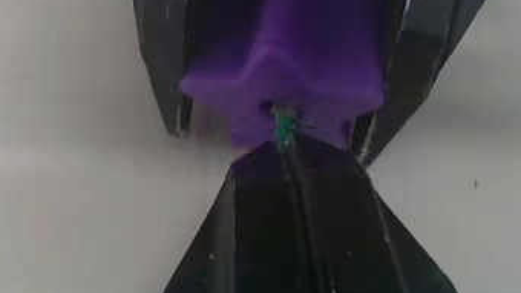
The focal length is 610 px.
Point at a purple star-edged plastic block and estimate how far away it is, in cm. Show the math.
Pixel: (290, 39)
Edge pixels: (203, 31), (380, 33)
Apparent size = √((380 - 203)² + (33 - 31)²) = 177 px
Real size ≈ 2.8 cm
Depth = focal length × real size / apparent size = 610 × 2.8 / 177 = 9.6 cm
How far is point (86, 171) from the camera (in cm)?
10.9
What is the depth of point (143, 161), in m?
0.11
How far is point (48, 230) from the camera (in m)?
0.10
